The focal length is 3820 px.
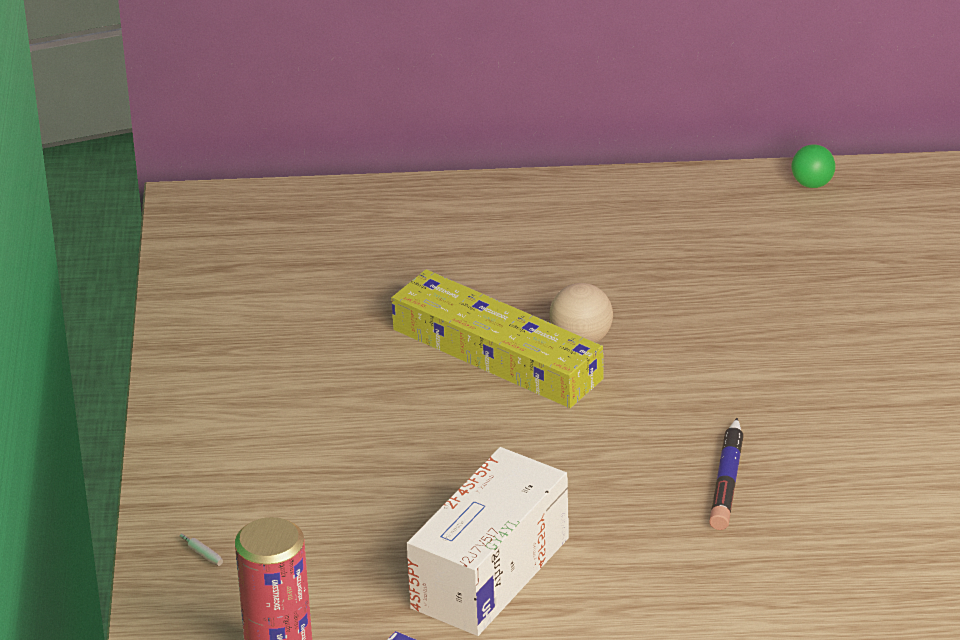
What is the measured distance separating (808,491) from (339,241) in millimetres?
537

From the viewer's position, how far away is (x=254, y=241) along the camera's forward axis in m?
3.443

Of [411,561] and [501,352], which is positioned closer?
[411,561]

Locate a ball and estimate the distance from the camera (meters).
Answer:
(813, 166), 3.452 meters

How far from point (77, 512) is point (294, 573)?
0.803 meters

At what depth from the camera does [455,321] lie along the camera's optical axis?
3.280 meters

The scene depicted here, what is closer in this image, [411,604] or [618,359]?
[411,604]

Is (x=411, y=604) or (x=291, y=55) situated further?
(x=291, y=55)

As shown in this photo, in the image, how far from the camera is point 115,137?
16.246 feet

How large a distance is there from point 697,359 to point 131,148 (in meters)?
1.780

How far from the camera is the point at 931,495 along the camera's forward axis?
3137 mm

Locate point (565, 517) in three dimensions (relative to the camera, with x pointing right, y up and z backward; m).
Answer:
(0.069, -0.160, -3.091)

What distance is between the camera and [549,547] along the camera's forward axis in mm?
3083

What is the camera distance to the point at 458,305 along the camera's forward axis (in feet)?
10.819

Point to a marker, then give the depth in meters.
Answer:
(726,477), 3.139 meters

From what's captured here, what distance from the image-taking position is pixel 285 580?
291.6cm

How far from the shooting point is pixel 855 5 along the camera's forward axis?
3.463m

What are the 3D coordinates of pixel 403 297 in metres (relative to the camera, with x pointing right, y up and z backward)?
(-0.066, 0.019, -3.309)

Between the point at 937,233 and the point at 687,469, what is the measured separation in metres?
0.396
